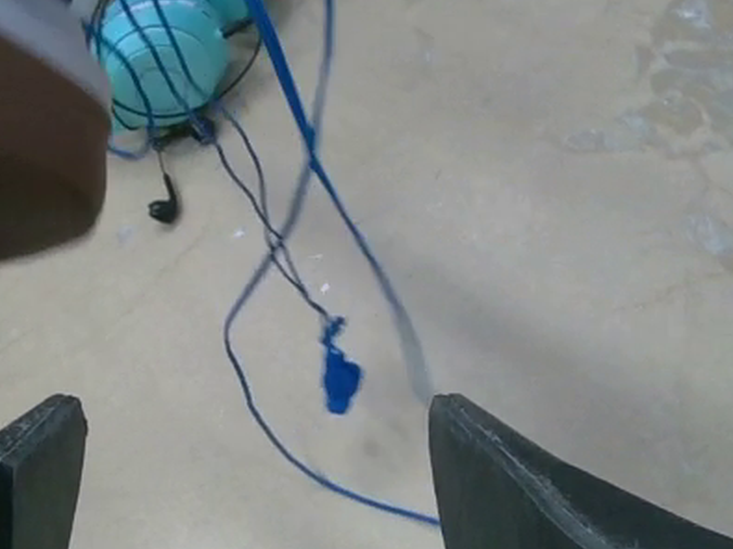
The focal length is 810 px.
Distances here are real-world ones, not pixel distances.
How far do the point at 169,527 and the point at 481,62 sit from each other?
306mm

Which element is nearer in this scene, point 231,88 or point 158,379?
point 158,379

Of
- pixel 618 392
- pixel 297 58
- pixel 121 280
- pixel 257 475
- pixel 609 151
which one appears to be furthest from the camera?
pixel 297 58

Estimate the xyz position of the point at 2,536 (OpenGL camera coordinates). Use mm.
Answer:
(-46, -33, -95)

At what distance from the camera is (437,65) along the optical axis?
48.4cm

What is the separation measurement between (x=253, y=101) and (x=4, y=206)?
15.56 inches

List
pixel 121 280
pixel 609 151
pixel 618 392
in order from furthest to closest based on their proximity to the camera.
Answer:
pixel 121 280
pixel 609 151
pixel 618 392

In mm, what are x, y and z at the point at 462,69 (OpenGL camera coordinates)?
(53, 116, -476)

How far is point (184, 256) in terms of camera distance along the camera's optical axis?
0.48 metres

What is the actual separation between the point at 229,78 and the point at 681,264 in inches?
11.97

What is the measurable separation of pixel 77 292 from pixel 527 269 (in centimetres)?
27.3

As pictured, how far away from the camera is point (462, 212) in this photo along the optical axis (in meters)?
0.43

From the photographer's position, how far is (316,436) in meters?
0.39

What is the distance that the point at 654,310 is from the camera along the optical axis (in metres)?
0.37

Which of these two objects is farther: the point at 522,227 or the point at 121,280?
the point at 121,280

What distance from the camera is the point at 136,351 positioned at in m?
0.45

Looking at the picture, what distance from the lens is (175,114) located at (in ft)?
1.65

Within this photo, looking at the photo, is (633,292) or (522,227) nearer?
(633,292)

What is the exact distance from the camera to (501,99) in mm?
456

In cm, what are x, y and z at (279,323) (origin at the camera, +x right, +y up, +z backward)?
(-4.8, -2.7, -43.1)

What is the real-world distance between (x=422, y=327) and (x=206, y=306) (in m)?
0.13

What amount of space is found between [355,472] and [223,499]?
6.9 centimetres

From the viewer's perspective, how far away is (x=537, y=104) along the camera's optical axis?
448mm
